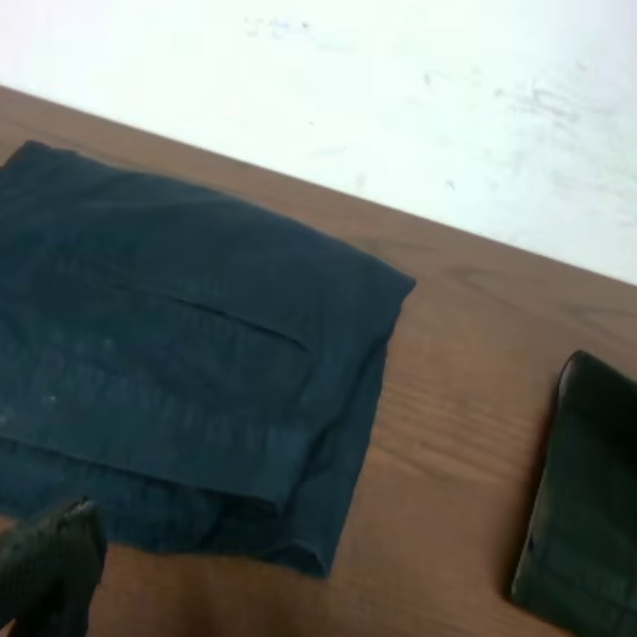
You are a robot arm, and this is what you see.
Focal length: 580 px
how much do we shift the wrist sideways to center the fingers on the garment at (98, 335)
No need to be exact. Spell it out. One hundred thirty-one millimetres to the left
The garment at (98, 335) is how far from the camera? No need to be exact. Spell it out. Two hundred seventy-one millimetres
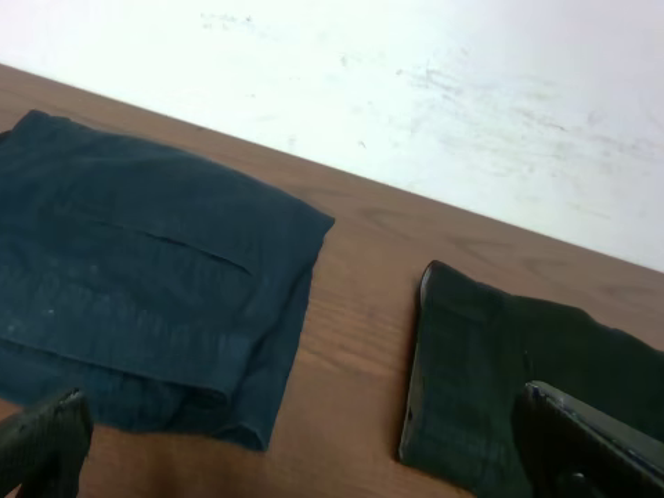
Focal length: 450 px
how much do we shift the wrist sideways to center the fingers on the cloth at (501, 339)
No need to be exact. Spell it out. One hundred sixty millimetres to the right
The cloth at (501, 339) is how far from the camera? No need to be exact. Spell it out. Three hundred sixty-one millimetres
